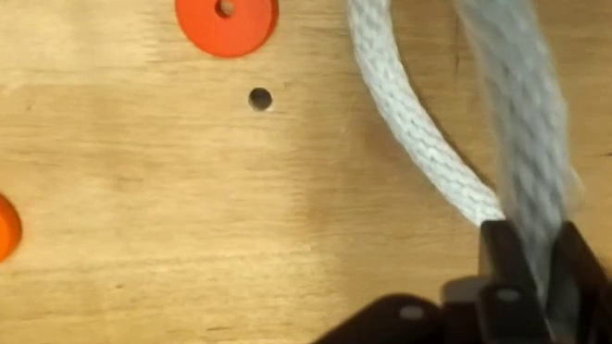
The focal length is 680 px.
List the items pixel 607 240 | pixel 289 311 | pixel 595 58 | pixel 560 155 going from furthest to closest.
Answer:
pixel 289 311 > pixel 607 240 > pixel 595 58 > pixel 560 155

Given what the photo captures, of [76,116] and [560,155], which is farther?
[76,116]

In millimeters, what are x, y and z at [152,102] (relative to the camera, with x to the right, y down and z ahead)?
(-61, -28, 289)

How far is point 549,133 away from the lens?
0.142 metres

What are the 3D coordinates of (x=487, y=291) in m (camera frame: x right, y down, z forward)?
(0.034, 0.023, 0.125)

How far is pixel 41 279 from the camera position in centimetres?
32.3

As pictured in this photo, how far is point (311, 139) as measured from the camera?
0.943 feet

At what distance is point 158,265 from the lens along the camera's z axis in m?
0.315

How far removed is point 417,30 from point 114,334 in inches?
7.71

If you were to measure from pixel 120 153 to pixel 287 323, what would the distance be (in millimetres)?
105

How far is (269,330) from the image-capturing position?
321 millimetres

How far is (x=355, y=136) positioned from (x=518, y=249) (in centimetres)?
14.6

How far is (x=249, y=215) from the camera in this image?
302 mm

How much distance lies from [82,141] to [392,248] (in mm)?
137

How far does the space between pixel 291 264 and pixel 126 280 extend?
7.4cm

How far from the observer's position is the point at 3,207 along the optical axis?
1.005ft

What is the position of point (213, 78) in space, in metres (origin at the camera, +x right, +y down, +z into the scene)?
(-0.036, -0.038, 0.283)

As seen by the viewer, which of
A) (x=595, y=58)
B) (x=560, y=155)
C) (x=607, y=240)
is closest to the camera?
(x=560, y=155)

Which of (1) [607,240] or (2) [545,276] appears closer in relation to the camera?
(2) [545,276]

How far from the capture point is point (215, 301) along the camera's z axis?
0.318 m

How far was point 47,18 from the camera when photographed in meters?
0.282

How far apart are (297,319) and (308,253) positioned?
0.035m
